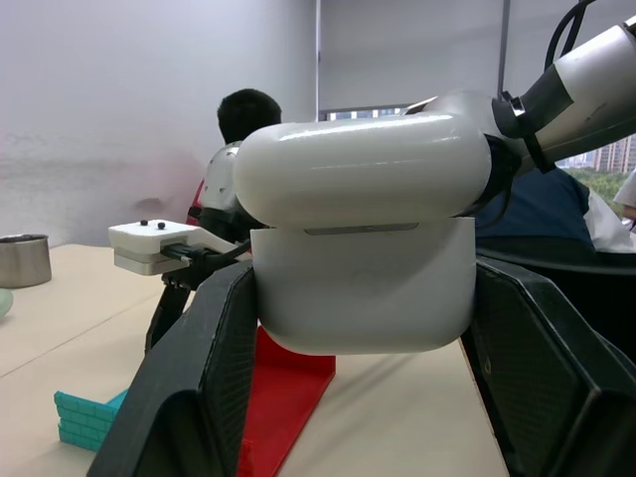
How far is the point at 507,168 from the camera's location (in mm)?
301

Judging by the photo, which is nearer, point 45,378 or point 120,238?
point 120,238

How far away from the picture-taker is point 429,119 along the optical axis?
7.7 cm

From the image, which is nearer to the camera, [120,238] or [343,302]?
[343,302]

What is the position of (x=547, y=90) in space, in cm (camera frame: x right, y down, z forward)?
(17.0, -10.9, 28.1)

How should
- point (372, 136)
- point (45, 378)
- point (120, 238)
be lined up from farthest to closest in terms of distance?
point (45, 378) > point (120, 238) > point (372, 136)

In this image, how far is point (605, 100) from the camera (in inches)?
10.29

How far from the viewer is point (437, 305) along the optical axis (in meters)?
0.085

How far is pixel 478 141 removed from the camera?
0.076 m

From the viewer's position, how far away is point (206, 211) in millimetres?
328

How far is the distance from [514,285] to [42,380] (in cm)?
41.3

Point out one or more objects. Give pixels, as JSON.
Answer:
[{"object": "person", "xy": [243, 119]}]

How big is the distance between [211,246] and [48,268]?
558mm

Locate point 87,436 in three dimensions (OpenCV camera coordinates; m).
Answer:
(-0.152, 0.132, 0.257)

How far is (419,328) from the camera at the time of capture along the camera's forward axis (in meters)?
0.086

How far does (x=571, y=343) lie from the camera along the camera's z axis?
2.38 inches

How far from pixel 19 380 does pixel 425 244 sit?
412 mm

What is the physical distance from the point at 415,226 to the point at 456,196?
0.012 metres
